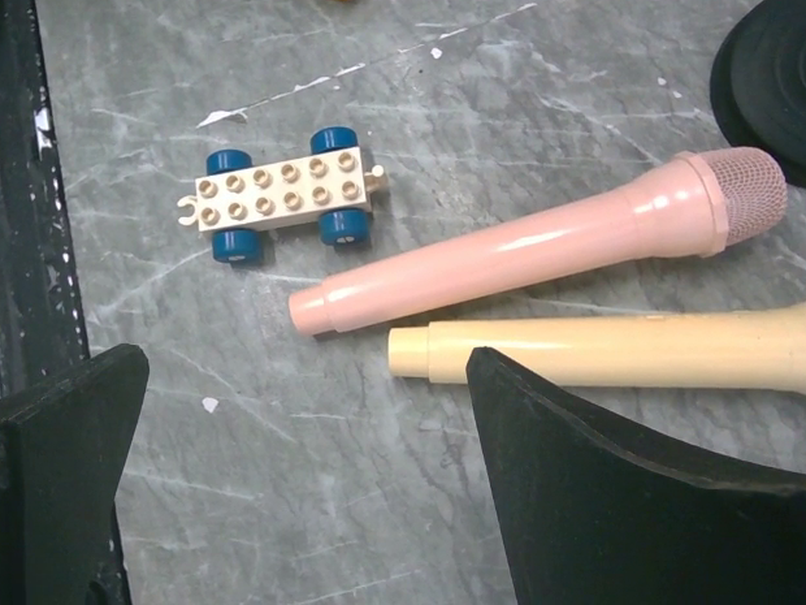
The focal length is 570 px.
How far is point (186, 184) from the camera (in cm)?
35.6
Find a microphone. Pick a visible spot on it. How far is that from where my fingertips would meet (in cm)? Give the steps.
Where the fingertips would meet: pixel (301, 361), depth ≈ 14.9 cm
Microphone: pixel (701, 202), depth ≈ 24.4 cm
Ahead = object depth - fingertip depth = 24.4 - 14.9 = 9.5 cm
Right of the fingertips ≈ 17.1 cm
Down from the fingertips ≈ -5.7 cm
Total distance = sqrt(ahead^2 + right^2 + down^2) = sqrt(9.5^2 + 17.1^2 + (-5.7)^2) = 20.4 cm
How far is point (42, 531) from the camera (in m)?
0.098
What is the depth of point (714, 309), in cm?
27.8
